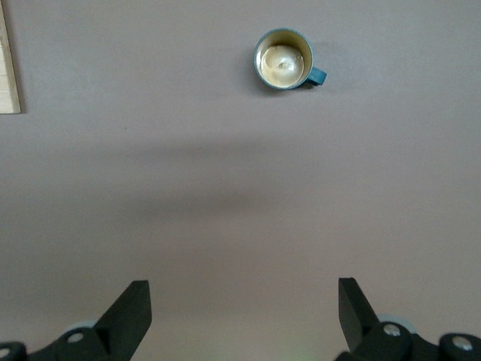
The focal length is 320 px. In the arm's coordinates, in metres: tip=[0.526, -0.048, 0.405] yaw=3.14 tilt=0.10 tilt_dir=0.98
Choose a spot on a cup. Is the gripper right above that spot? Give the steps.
Cup: at (284, 57)
Spot straight below the gripper: (271, 154)
Offset right in the image ≈ 0.024 m
Offset up in the image ≈ 0.163 m
Image right, in the arm's axes = (cos(yaw), sin(yaw)) = (cos(3.14), sin(3.14)) = (-1.000, 0.002)
Image up, in the arm's axes = (-sin(yaw), cos(yaw)) = (-0.002, -1.000)
Move = offset right · image right + offset up · image up = 0.024 · (-1.000, 0.002) + 0.163 · (-0.002, -1.000) = (-0.024, -0.163) m
Target = tip + move = (0.526, -0.048) + (-0.024, -0.163) = (0.502, -0.211) m
Distance to move = √((-0.024)² + (-0.163)²) = 0.165 m
Lined up (within 0.02 m)? 0.165 ≥ 0.02, so no
